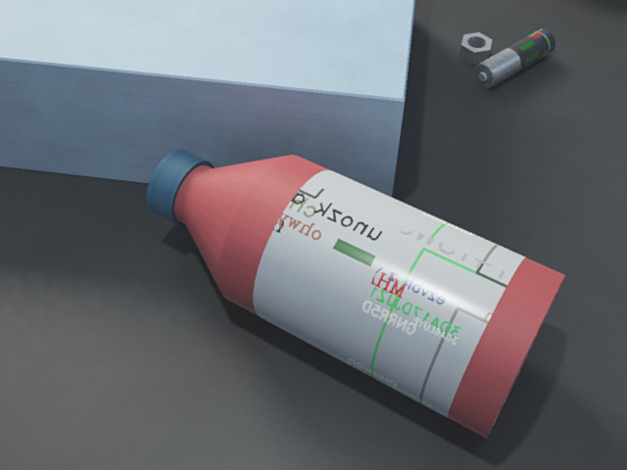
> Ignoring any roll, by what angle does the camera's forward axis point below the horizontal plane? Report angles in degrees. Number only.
52
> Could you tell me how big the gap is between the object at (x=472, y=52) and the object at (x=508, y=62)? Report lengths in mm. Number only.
5
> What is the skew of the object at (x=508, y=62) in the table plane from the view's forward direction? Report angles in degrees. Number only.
51
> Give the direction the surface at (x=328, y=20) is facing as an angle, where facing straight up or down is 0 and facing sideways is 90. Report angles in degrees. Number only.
0
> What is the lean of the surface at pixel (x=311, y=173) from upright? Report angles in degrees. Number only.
67
